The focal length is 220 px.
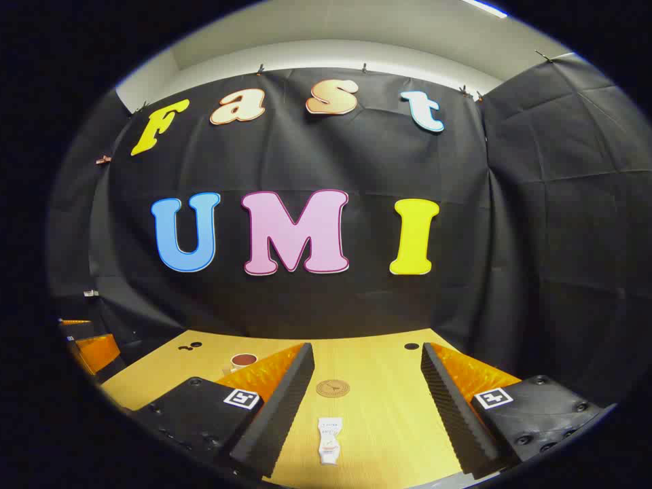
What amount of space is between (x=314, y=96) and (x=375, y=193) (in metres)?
0.528

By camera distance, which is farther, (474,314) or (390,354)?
(474,314)

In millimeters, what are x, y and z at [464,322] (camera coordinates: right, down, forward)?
(590, 389, 757)

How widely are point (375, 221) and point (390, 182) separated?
168mm

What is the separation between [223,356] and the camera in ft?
1.996

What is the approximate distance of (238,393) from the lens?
0.222 feet

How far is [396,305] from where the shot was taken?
2.566ft

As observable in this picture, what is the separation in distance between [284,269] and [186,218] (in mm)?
436

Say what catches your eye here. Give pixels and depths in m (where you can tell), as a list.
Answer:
- cup (243, 361)
- round brown coaster (333, 388): 0.456 m
- white toothpaste tube (330, 440)

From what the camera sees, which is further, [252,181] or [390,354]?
[252,181]

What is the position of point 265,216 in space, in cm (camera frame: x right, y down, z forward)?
(-20.3, -10.4, 70.3)

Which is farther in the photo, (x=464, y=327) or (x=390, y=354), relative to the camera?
(x=464, y=327)

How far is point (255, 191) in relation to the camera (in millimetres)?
707

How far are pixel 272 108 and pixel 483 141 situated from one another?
917 mm

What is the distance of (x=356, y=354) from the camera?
64.0 centimetres

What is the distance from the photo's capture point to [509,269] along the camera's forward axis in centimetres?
60.8

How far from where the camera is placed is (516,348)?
508 millimetres

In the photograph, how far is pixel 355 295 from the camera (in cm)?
76.8
